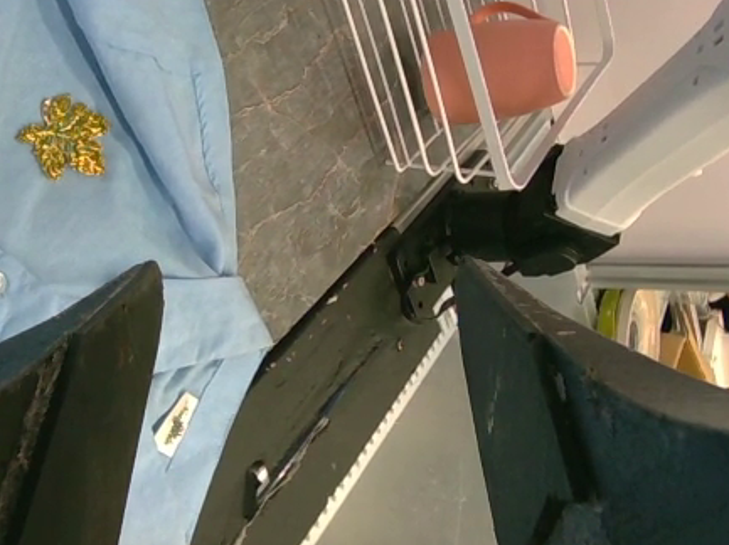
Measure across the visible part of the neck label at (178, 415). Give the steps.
Real size ≈ 3.2 cm
Edges: (160, 450), (190, 394)
Size in pixels = √((190 - 160)² + (450 - 394)²) = 64 px
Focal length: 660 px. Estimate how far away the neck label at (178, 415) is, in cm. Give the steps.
Distance = focal length × real size / size in pixels = 660 × 3.2 / 64 = 33.0 cm
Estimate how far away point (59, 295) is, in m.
0.302
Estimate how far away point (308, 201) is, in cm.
46.0
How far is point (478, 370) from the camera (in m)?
0.130
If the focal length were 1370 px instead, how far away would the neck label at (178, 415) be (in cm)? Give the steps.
Distance = focal length × real size / size in pixels = 1370 × 3.2 / 64 = 68.5 cm
